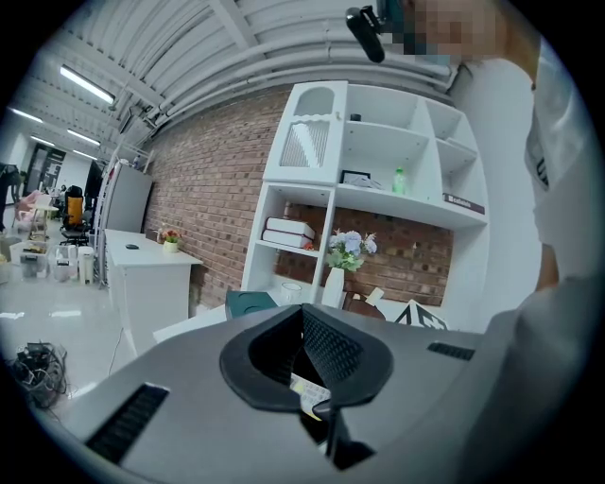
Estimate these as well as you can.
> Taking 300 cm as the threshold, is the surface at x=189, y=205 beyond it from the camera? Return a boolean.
False
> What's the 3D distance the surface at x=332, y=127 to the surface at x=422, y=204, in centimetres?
46.4 cm.
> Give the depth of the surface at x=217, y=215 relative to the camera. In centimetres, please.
100.4 cm.
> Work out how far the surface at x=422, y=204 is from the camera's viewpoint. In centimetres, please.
42.2 cm.
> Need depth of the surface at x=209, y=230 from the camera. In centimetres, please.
101.3 cm.
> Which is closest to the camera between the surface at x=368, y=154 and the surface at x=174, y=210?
The surface at x=368, y=154.
